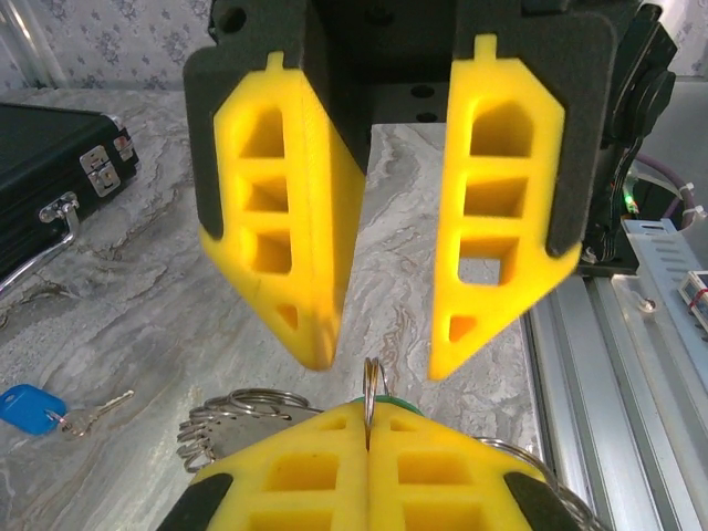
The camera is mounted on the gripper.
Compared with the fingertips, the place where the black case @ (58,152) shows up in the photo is higher.
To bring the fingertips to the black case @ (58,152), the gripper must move 10.0 inches to the left, 0.2 inches up and 11.3 inches forward.
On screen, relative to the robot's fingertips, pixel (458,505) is lower.
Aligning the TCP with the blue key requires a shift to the left.
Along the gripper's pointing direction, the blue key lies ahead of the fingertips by 4.8 inches.
